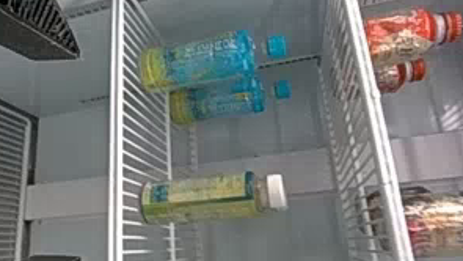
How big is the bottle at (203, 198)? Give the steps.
True span ≈ 17.9 cm
Endpoints: (141, 206), (283, 190)
Span in the image = sqrt((283 - 141)^2 + (206 - 190)^2) = 143 px
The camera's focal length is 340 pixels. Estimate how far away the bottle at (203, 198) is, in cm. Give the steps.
Distance from the camera = focal length * true span / span in the image = 340 * 17.9 / 143 = 42.6 cm
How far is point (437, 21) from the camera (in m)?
0.406
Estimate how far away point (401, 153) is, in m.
0.632
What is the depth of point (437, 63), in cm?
68.0
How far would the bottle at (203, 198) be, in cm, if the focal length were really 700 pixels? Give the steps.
Distance from the camera = focal length * true span / span in the image = 700 * 17.9 / 143 = 87.6 cm
